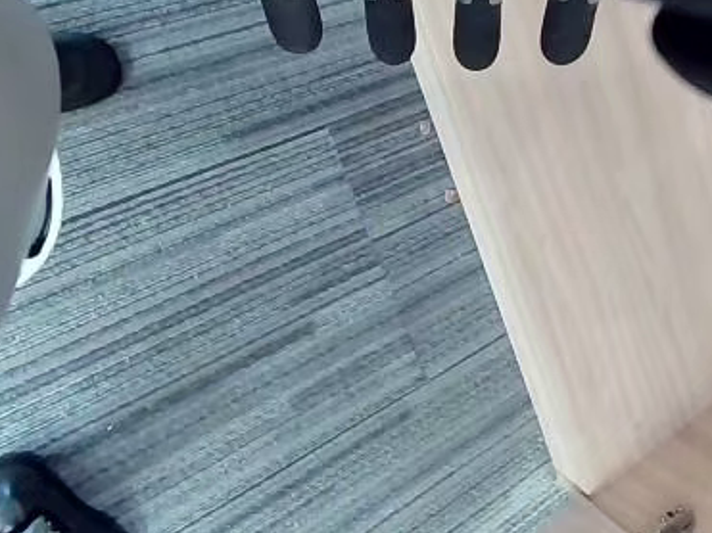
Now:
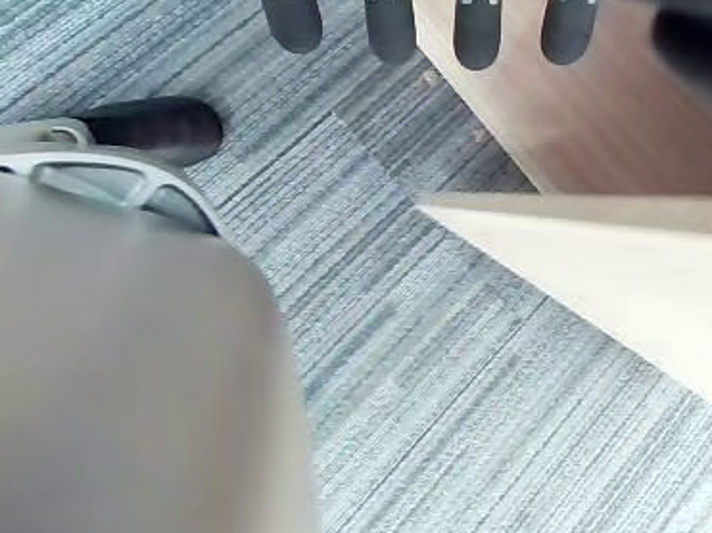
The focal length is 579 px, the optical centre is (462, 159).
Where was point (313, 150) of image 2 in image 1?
[295, 155]
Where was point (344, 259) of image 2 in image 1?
[285, 266]
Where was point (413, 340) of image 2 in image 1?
[320, 364]
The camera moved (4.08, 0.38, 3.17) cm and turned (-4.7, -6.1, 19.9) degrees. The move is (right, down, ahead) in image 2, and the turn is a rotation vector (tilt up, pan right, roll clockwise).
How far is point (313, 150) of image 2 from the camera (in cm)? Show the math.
In image 1: (295, 155)
Lens distortion: small
With the camera's turn undone = (295, 155) rotated by (4.7, 6.1, -19.9) degrees = (359, 154)
Shift in x = 359 − 313 = 46 px
Pixels from centre = 359 − 462 = -103 px
Depth = (focal length × move right − pixels from centre × move ahead) / shift = (579 × 4.08 − (-103) × 3.17) / 46 = (2362.32 − (-326.51)) / 46 = 2688.83 / 46 = 58.5 cm
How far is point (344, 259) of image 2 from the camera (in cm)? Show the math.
In image 1: (285, 266)
Lens distortion: small
With the camera's turn undone = (285, 266) rotated by (4.7, 6.1, -19.9) degrees = (388, 258)
Shift in x = 388 − 344 = 44 px
Pixels from centre = 388 − 462 = -74 px
Depth = (focal length × move right − pixels from centre × move ahead) / shift = (579 × 4.08 − (-74) × 3.17) / 44 = (2362.32 − (-234.58)) / 44 = 2596.9 / 44 = 59.0 cm
